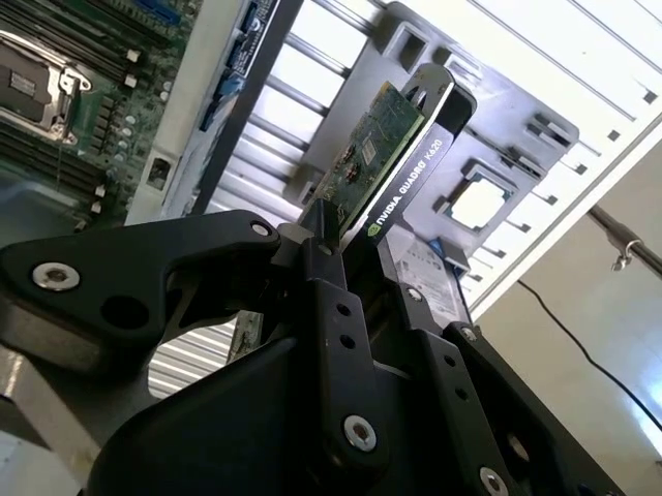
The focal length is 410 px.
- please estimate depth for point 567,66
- Approx. 35.8cm
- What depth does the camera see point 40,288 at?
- Approx. 6.2cm
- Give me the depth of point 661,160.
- Approx. 131.4cm
